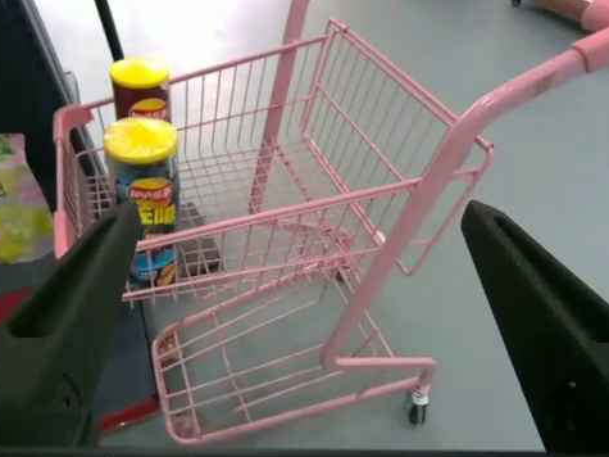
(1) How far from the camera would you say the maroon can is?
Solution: About 18.7 inches.
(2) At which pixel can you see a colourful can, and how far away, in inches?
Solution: (x=142, y=190), 15.5 inches
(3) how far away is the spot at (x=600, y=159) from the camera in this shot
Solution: About 69.0 inches.
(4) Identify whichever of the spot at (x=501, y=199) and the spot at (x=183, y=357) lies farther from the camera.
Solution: The spot at (x=501, y=199).
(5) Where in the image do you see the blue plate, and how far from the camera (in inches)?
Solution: Not in the image.
